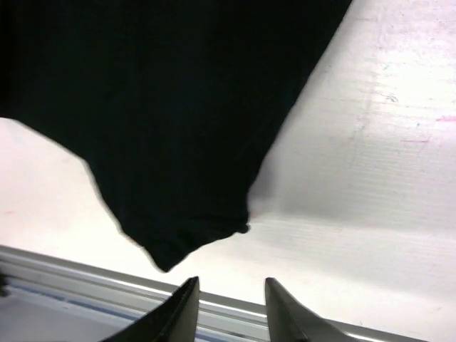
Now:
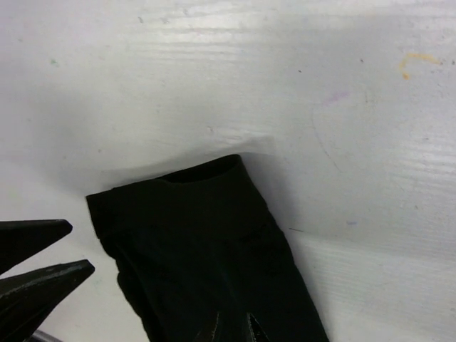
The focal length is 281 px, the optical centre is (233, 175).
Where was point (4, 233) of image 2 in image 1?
moved
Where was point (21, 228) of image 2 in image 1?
moved
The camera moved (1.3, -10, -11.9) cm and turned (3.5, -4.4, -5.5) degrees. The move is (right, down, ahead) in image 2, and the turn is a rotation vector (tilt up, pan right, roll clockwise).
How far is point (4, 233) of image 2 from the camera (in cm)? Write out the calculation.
In image 1: it moved, so can't triangulate
Estimated depth ≈ 16.0 cm
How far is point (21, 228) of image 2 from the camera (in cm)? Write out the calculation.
In image 1: it moved, so can't triangulate
Estimated depth ≈ 16.6 cm
